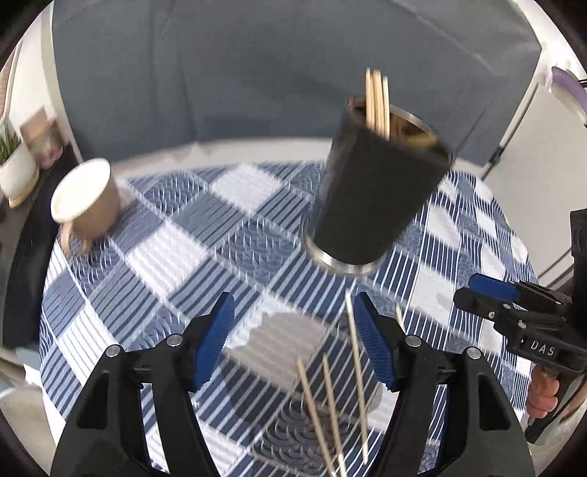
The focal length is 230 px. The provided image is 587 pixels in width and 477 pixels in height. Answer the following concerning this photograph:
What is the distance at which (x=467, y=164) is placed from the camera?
0.568 metres

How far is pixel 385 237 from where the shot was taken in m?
0.206

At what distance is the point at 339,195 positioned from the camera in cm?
19.0

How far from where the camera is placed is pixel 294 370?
7.25 inches

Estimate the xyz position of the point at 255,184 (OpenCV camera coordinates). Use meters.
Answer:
(-0.053, -0.079, 0.312)

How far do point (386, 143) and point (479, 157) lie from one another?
0.754m

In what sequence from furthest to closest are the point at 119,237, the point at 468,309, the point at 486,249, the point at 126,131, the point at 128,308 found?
1. the point at 486,249
2. the point at 126,131
3. the point at 119,237
4. the point at 128,308
5. the point at 468,309

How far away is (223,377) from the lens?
0.554ft

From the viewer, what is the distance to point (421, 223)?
0.332m

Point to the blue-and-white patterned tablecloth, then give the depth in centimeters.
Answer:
(176,256), 22.8 centimeters

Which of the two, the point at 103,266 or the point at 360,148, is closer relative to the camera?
the point at 360,148

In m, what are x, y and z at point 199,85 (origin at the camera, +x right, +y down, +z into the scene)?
(-0.138, -0.228, 0.257)

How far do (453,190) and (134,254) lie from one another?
0.605 meters

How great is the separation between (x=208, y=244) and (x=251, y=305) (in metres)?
0.087

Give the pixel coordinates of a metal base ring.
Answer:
(342,266)

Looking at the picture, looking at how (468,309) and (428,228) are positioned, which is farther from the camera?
(428,228)

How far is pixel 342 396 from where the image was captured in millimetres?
173

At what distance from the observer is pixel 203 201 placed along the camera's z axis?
27.9cm

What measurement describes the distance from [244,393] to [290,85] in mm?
405
